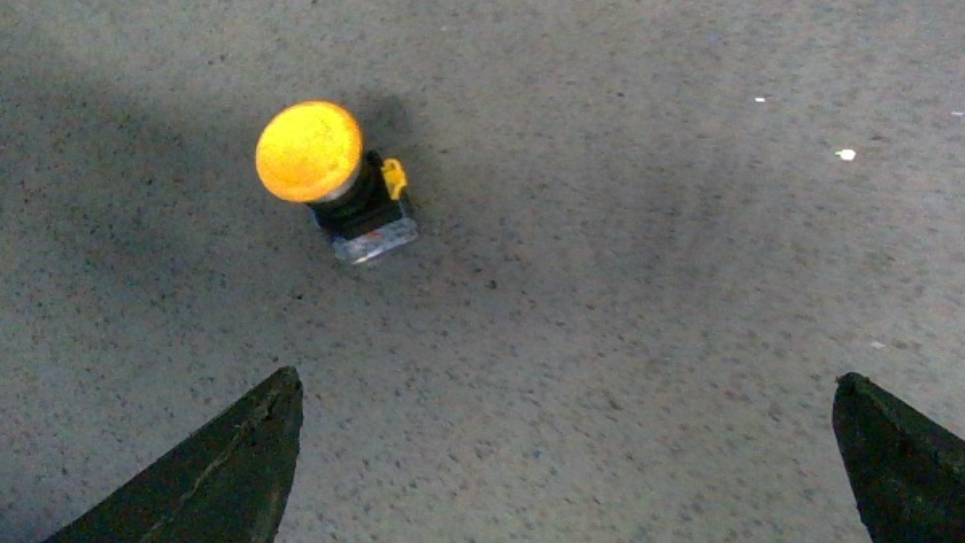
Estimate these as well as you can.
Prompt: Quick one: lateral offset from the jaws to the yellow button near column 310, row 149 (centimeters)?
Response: 8.0 cm left, roughly.

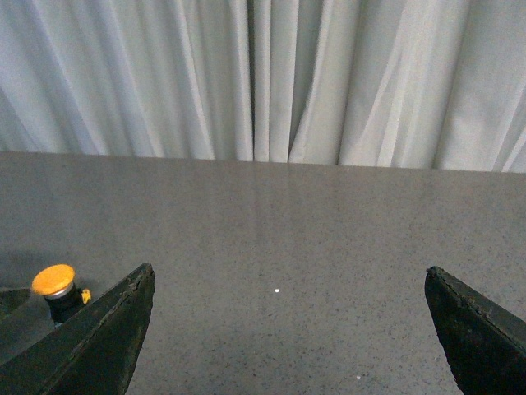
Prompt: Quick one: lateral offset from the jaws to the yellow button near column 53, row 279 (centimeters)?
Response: 21.8 cm left, roughly.

